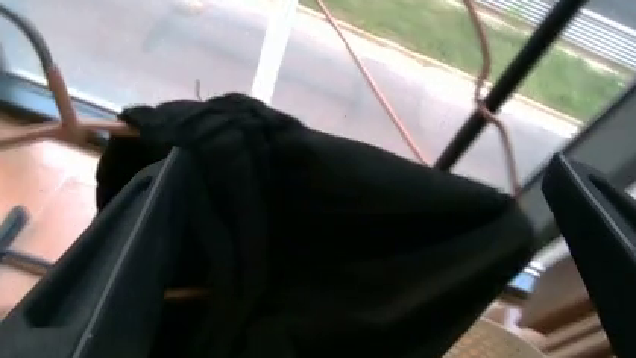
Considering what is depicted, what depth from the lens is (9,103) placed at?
1.315 m

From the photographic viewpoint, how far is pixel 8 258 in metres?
1.149

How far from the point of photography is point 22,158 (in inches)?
51.22

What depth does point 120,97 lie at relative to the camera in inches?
57.22

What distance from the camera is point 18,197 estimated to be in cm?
123.8

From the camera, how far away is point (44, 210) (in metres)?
1.240
